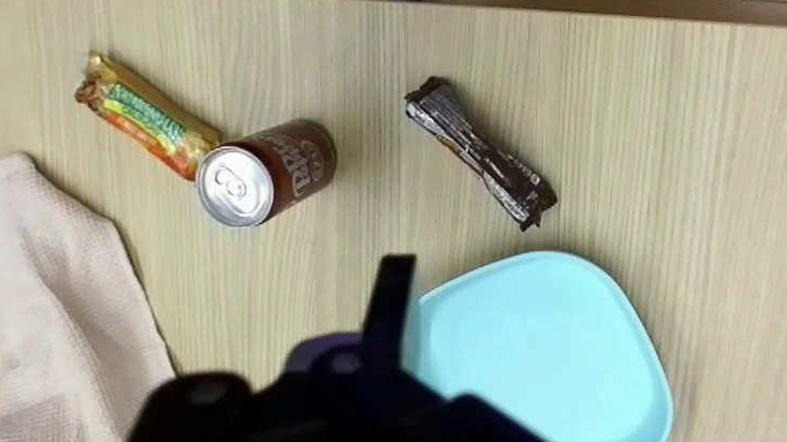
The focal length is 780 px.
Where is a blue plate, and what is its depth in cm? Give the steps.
Location: (550, 353)
Edges: (434, 289), (673, 403)
Apparent size = sqrt((673 - 434)**2 + (403 - 289)**2) = 265 px
Real size ~ 19.0 cm
Distance from the camera = focal length * real size / apparent size = 780 * 19.0 / 265 = 55.9 cm
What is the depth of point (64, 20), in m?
0.610
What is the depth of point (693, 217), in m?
0.545
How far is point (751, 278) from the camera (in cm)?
54.7
